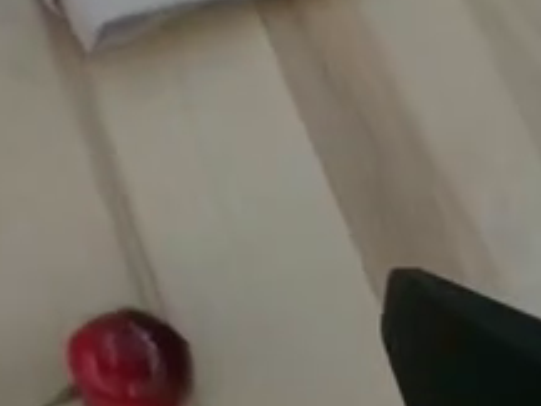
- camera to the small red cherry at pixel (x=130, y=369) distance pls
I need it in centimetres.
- 14.8 cm or so.
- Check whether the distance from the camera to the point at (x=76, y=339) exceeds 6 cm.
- yes
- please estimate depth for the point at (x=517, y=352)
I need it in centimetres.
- The depth is 8.9 cm.
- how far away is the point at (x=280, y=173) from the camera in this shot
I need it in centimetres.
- 17.4 cm from the camera.
